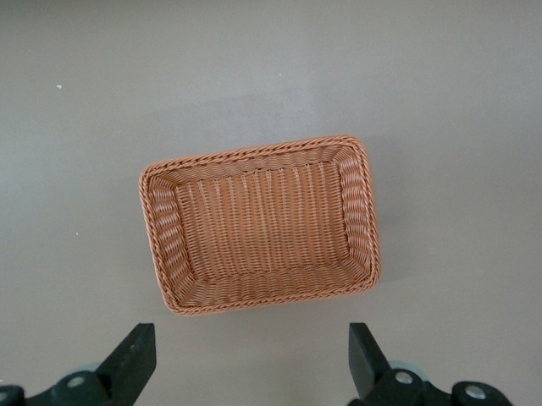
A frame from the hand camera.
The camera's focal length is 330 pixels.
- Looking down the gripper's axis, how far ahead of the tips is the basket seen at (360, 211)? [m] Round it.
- 0.35 m
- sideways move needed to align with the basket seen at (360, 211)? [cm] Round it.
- 14 cm to the right
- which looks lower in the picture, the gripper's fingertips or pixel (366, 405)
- pixel (366, 405)
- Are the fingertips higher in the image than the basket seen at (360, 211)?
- no
